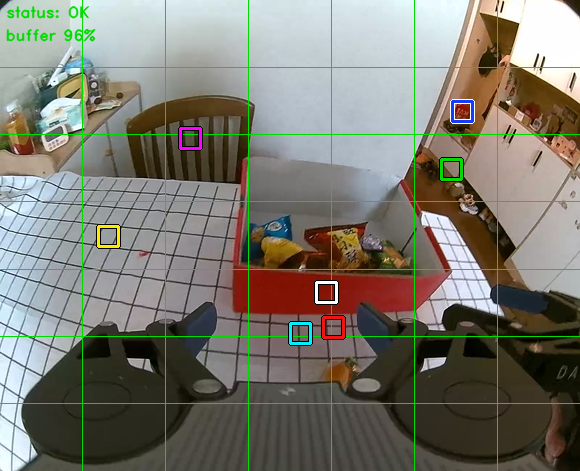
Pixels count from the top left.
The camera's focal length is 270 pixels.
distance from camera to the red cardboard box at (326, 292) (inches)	12
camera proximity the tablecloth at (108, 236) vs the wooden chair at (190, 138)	tablecloth
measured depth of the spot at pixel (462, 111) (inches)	89
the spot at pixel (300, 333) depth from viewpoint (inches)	14
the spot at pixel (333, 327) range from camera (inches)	14
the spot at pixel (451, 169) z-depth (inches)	93
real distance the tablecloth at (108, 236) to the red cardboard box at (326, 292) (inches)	14
